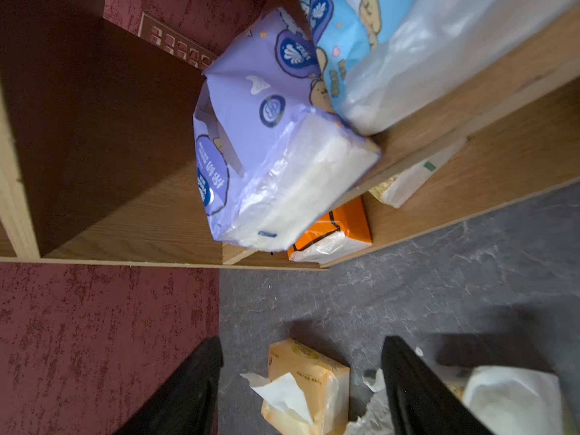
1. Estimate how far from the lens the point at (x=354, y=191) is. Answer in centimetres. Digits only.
15.7
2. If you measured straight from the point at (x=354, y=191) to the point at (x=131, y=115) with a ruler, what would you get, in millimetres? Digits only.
251
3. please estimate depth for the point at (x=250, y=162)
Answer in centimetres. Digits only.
13.4
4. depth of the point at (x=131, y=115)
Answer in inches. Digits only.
10.4
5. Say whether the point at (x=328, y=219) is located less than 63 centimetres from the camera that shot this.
yes
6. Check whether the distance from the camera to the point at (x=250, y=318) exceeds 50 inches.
no
